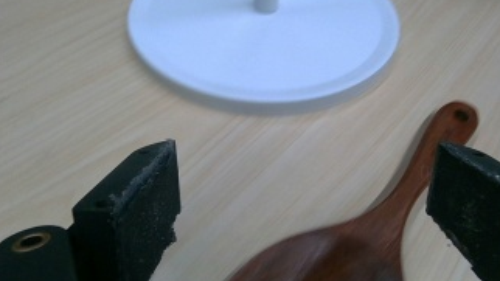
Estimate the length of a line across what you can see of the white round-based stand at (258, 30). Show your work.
Actual span ≈ 20.3 cm
Edge pixels: (128, 30), (399, 30)
Apparent span = 399 − 128 = 271 px
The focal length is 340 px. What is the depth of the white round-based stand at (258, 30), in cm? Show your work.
Depth = focal length × actual span / apparent span = 340 × 20.3 / 271 = 25.5 cm
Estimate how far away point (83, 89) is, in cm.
22.0
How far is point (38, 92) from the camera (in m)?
0.22
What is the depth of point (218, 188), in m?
0.18
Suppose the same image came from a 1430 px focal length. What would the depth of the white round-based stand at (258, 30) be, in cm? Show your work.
Depth = focal length × actual span / apparent span = 1430 × 20.3 / 271 = 107.1 cm
